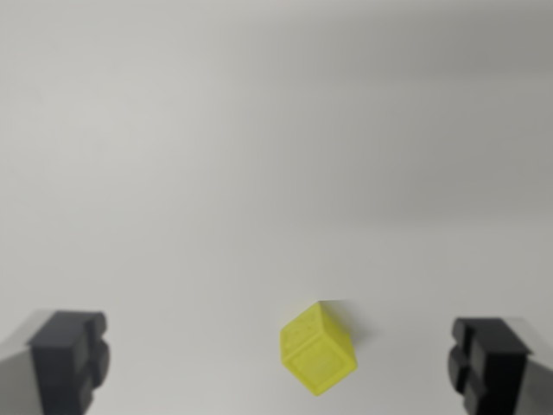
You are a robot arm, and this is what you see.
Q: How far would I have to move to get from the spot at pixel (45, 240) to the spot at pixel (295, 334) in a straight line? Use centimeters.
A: 26.6
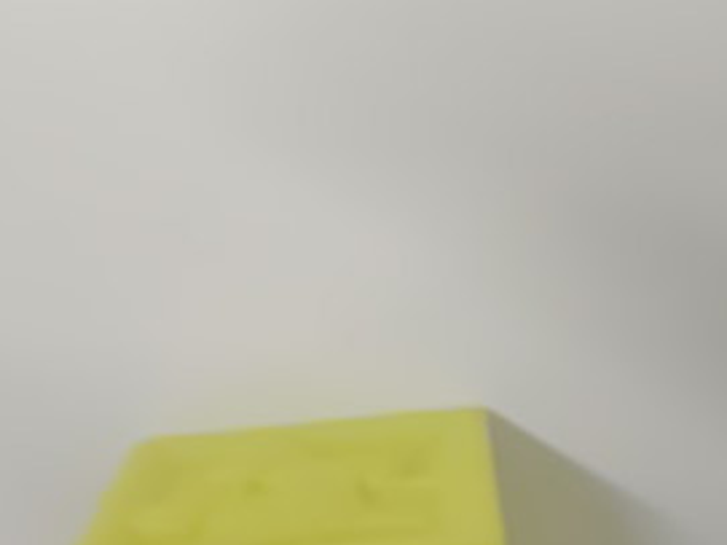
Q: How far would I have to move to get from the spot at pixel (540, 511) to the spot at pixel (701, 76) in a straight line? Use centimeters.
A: 6.9
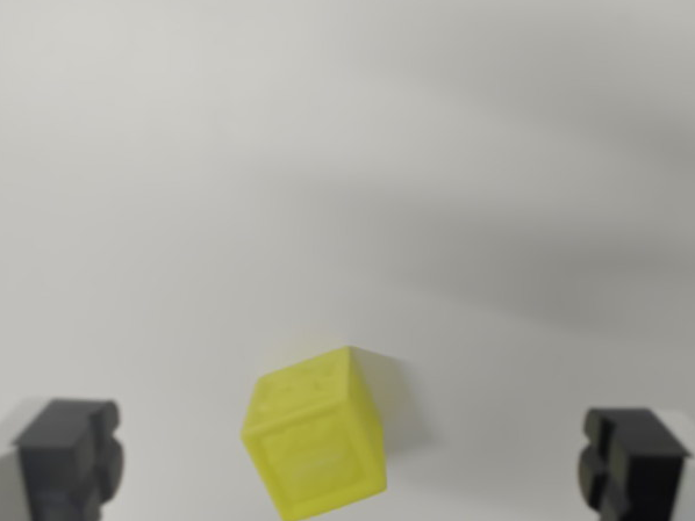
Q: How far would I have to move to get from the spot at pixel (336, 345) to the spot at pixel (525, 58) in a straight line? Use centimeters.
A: 17.1
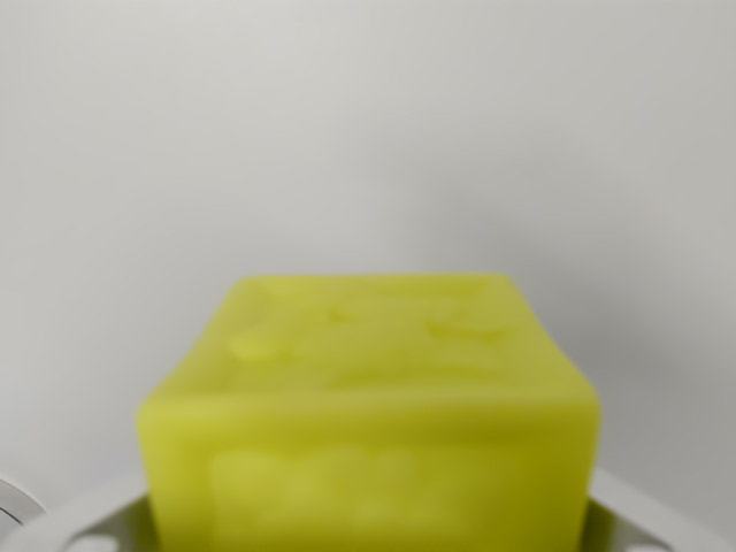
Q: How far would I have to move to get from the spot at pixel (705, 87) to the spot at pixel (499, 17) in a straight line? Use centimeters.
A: 12.0
